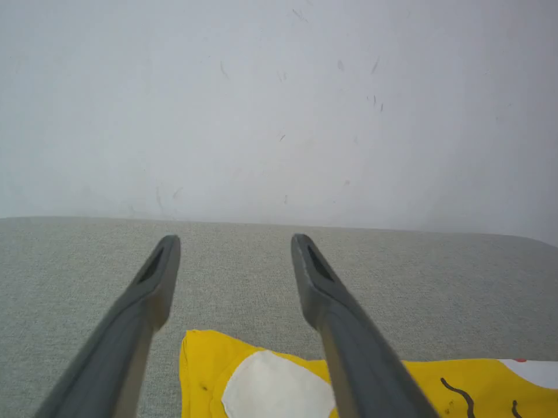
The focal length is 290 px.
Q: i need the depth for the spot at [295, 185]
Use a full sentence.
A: The spot at [295, 185] appears at a camera distance of 60.0 centimeters.
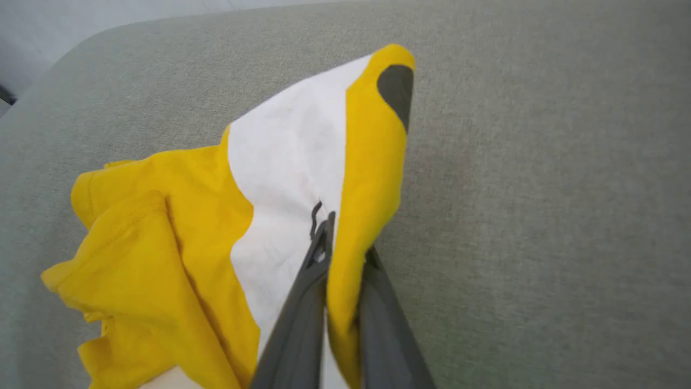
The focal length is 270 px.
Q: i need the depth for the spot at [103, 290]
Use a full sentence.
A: The spot at [103, 290] appears at a camera distance of 14.2 centimeters.
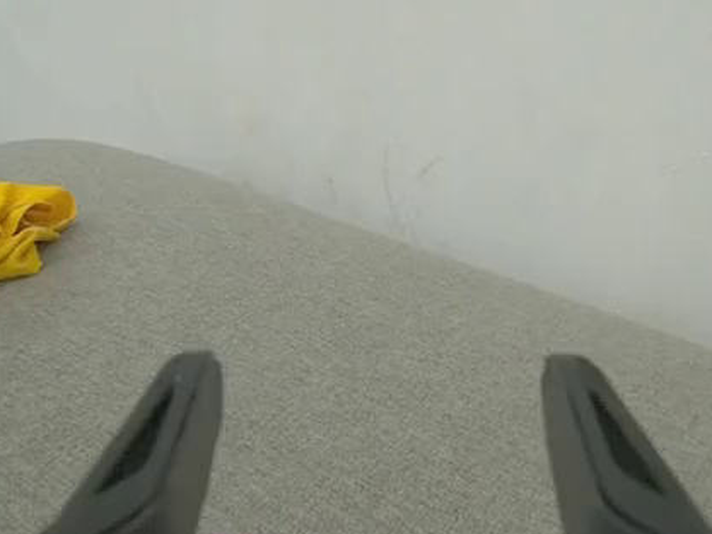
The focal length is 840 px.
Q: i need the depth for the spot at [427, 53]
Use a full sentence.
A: The spot at [427, 53] appears at a camera distance of 60.6 centimeters.
